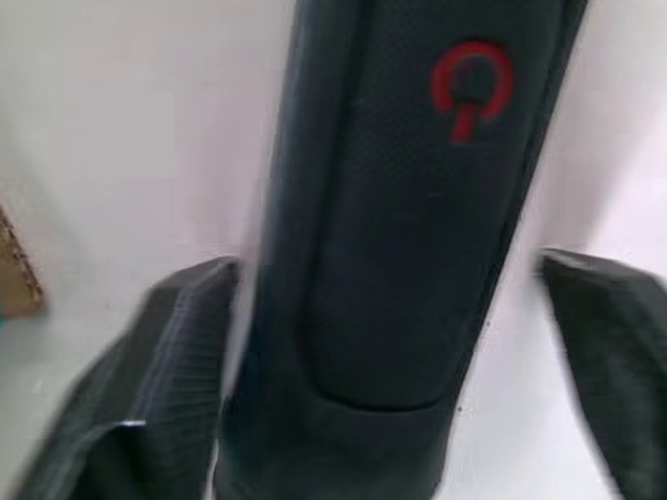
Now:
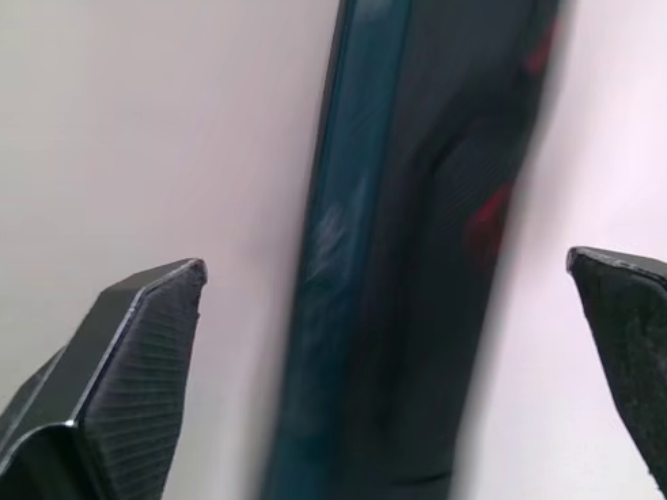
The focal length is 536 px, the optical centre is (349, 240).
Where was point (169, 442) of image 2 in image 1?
on the gripper
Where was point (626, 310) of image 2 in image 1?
on the gripper
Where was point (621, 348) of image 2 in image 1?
on the gripper
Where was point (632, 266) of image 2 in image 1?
on the gripper
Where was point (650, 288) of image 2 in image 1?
on the gripper
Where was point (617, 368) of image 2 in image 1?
on the gripper
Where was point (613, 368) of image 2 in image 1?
on the gripper
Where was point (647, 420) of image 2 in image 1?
on the gripper
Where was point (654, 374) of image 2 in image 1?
on the gripper
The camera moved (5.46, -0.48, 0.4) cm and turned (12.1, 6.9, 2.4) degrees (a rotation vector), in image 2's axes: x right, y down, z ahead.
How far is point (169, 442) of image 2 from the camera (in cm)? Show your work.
In image 1: it moves with the camera, so can't triangulate
Depth by eye ≈ 8.1 cm
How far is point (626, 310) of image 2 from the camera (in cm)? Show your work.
In image 1: it moves with the camera, so can't triangulate
Depth by eye ≈ 8.0 cm
